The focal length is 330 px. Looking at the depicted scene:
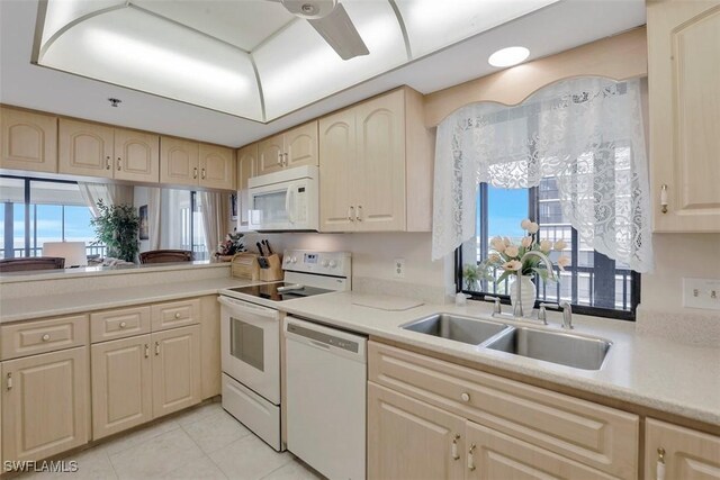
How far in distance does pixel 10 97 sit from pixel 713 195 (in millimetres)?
3372

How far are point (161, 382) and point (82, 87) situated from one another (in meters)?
1.86

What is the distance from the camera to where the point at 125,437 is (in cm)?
211

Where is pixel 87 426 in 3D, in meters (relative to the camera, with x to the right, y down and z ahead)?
(-1.60, 1.09, 1.94)

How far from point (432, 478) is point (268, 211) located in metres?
2.05

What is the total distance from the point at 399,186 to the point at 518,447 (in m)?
1.29

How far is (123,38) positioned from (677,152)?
8.47 ft

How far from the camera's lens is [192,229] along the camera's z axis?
19.5 ft

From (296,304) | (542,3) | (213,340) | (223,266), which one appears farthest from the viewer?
(223,266)

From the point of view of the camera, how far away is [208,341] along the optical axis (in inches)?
96.4

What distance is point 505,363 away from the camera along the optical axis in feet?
3.75

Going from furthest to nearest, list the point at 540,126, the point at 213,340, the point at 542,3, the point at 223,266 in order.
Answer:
the point at 223,266, the point at 213,340, the point at 540,126, the point at 542,3

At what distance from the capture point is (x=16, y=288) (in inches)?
84.0

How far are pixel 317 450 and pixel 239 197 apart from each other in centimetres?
226

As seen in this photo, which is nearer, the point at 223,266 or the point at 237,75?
the point at 237,75

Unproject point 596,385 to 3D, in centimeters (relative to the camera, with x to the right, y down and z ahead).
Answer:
(69, 43, 97)

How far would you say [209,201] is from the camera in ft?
16.4

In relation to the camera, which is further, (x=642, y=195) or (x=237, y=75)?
(x=237, y=75)

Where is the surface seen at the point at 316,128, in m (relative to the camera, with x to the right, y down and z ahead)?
(-0.31, -0.78, 2.34)

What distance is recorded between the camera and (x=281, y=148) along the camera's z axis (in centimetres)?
264

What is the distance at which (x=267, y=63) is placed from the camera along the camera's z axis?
221 cm

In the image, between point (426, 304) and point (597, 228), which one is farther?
point (426, 304)

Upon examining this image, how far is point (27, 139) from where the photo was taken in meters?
2.12
